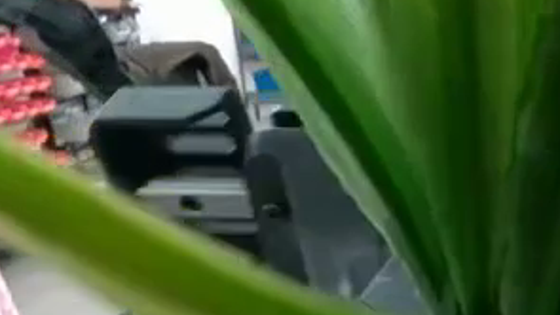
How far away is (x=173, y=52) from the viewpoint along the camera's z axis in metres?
1.54

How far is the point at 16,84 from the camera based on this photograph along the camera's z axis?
3.77m

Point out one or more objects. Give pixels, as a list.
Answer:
- silver plate (205, 202)

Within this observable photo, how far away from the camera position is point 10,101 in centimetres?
374.1

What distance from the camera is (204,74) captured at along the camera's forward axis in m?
1.63
